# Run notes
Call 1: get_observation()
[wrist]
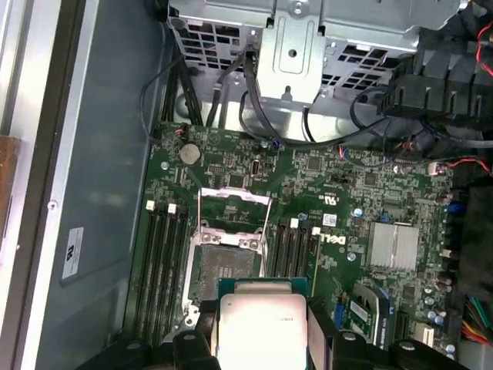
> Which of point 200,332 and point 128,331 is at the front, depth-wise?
point 200,332
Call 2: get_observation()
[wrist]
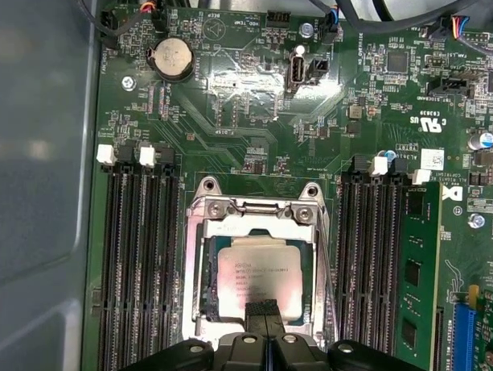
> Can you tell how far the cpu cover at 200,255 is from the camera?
about 167 mm
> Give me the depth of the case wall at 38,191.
about 128 mm
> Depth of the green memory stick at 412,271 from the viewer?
about 157 mm
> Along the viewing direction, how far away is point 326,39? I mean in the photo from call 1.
about 233 mm
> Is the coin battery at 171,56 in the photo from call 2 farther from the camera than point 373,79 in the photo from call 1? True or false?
false
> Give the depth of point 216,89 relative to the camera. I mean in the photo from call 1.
about 321 mm
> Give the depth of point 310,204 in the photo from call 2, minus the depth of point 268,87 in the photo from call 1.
-57 mm
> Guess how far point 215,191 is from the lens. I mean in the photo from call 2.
about 170 mm
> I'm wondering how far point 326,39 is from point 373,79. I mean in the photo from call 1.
about 82 mm
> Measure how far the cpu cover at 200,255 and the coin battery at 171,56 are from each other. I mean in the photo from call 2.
about 105 mm
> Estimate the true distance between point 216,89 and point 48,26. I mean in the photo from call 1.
about 198 mm
